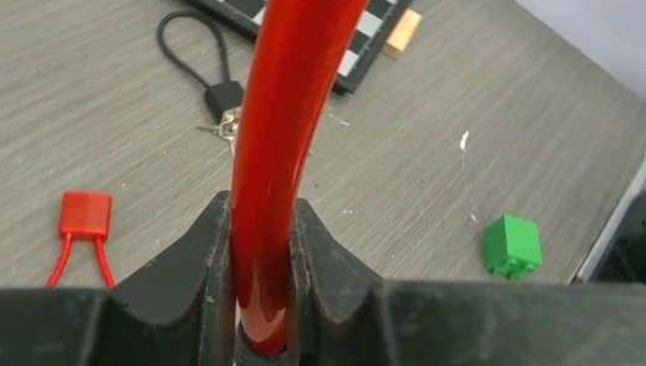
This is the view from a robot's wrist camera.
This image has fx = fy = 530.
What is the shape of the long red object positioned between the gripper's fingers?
It is a long, smooth and slightly curved rod.
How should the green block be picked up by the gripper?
Grip it gently by opposite sides.
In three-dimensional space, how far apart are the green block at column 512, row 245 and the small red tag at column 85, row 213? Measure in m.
0.333 metres
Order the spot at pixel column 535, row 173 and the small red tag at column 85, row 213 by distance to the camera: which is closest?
The small red tag at column 85, row 213
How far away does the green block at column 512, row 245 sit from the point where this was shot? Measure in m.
0.453 metres
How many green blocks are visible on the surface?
There is one green block.
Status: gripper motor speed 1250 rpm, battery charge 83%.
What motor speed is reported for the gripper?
1250 rpm
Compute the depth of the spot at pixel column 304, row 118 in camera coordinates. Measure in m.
0.079 metres
